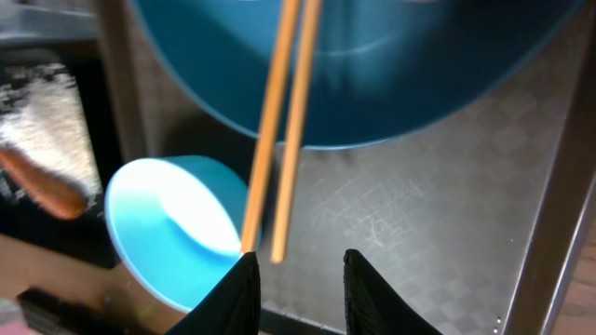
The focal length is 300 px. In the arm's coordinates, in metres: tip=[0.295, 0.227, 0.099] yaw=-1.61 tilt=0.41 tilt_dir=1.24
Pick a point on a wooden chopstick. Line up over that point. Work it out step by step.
Wooden chopstick: at (299, 100)
Where the gripper would land: (361, 173)
Gap right in the image: about -0.022 m
Gap up in the image: about 0.048 m
Image right, in the arm's axes = (cos(yaw), sin(yaw)) = (cos(-1.61), sin(-1.61)) = (-0.039, -0.999)
Image up, in the arm's axes = (-sin(yaw), cos(yaw)) = (0.999, -0.039)
Move = gap right * image right + gap up * image up = -0.022 * (-0.039, -0.999) + 0.048 * (0.999, -0.039) = (0.049, 0.020) m
New position = tip + move = (0.295, 0.227) + (0.049, 0.020) = (0.344, 0.247) m
Length of the move = sqrt(0.049^2 + 0.020^2) = 0.053 m
Lined up to begin with (within 0.02 m)? 0.053 >= 0.02, so no
